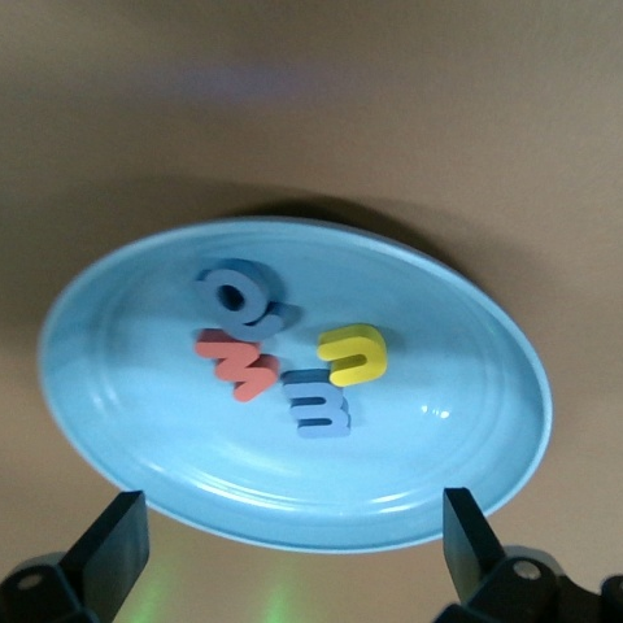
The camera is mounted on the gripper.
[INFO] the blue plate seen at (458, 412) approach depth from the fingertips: 5 centimeters.
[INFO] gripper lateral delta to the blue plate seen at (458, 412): Right 6 centimeters.
